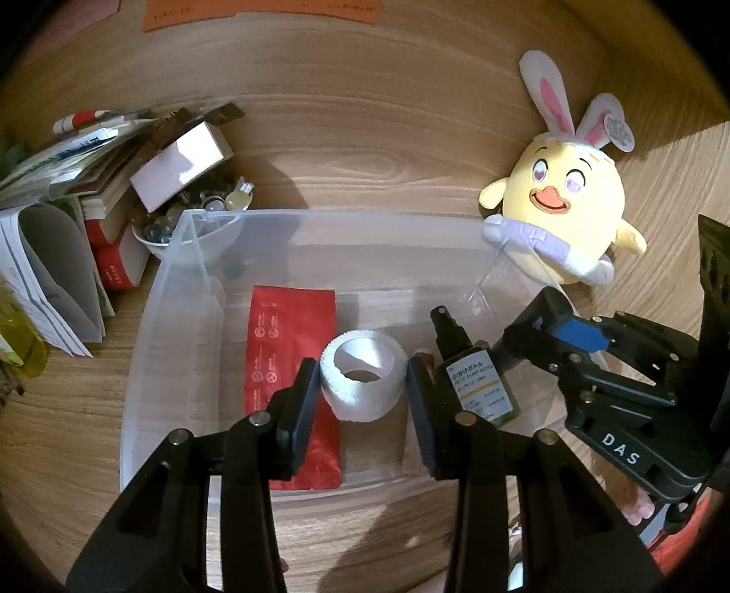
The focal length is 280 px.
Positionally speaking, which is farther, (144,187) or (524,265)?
(524,265)

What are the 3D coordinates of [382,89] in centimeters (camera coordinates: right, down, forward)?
(1.6, -19.4, 21.3)

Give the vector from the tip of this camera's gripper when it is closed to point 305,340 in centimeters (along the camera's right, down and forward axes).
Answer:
(-3.5, -0.8, 3.5)

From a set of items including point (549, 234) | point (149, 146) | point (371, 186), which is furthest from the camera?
point (371, 186)

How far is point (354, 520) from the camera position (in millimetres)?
120

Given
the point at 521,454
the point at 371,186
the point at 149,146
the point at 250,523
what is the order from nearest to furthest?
the point at 250,523, the point at 521,454, the point at 149,146, the point at 371,186

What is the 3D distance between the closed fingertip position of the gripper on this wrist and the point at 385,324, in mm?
90

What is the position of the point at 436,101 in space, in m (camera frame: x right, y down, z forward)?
(0.074, -0.199, 0.232)

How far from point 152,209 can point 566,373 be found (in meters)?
0.28

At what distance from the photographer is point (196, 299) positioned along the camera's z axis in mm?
152

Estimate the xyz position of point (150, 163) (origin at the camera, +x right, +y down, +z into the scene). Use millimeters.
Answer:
(-152, -93, 139)

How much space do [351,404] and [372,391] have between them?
0.01m

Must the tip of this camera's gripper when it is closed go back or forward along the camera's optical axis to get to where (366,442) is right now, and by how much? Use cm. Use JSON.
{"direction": "forward", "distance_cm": 2.4}

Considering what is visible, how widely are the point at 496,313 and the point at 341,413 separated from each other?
0.19 meters

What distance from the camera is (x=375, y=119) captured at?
237 mm

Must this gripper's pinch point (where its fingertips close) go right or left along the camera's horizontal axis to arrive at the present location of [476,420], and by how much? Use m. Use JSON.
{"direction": "right", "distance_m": 0.034}

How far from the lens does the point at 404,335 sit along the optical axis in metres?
0.21

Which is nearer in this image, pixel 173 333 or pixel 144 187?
pixel 173 333

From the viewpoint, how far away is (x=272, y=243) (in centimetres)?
17.7

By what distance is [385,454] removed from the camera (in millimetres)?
151

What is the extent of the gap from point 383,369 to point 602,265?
0.26m

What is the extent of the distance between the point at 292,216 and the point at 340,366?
97mm

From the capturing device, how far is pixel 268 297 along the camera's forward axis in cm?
17.2

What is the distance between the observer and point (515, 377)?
0.20 metres

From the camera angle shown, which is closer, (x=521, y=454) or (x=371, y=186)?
(x=521, y=454)

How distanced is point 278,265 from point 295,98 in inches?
6.10

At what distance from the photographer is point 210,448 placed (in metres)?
0.07
